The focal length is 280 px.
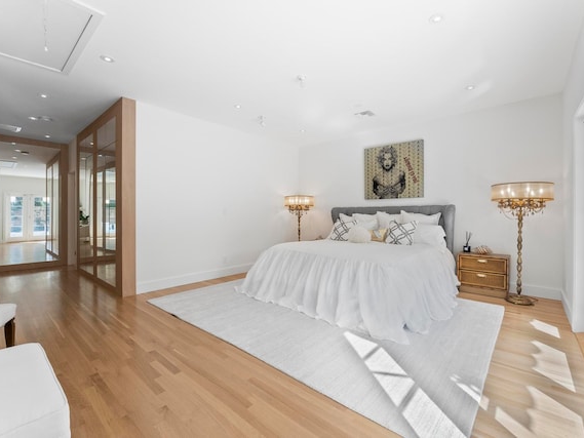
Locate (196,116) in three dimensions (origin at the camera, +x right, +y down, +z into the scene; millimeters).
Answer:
(-1473, -1591, 4382)

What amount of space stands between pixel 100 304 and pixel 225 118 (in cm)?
308

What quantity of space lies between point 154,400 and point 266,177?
14.2 ft

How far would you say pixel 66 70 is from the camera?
2914mm

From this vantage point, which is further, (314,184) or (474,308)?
(314,184)

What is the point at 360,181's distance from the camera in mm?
5203

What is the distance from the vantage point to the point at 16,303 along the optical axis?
3.56 meters

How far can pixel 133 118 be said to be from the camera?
12.3 feet

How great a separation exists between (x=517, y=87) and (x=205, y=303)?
448 centimetres

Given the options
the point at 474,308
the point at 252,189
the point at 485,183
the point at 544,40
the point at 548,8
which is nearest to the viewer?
the point at 548,8

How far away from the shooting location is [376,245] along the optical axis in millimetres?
3523

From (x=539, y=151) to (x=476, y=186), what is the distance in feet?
2.58

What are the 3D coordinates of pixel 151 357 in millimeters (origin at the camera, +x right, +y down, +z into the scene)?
(-1069, 1056, 2164)

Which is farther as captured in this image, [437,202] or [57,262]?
[57,262]

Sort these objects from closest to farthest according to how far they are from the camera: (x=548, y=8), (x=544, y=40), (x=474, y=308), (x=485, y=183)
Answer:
(x=548, y=8) < (x=544, y=40) < (x=474, y=308) < (x=485, y=183)

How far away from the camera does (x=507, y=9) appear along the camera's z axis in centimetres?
196

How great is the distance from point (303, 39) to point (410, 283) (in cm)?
240

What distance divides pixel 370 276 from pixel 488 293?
2.06 m

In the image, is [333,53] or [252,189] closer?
[333,53]

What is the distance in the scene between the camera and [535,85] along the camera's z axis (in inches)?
124

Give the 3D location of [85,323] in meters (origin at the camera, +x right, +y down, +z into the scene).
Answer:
(-2.05, 1.04, 2.84)

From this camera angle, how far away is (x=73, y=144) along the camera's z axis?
5837mm

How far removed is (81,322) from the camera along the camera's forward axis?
113 inches
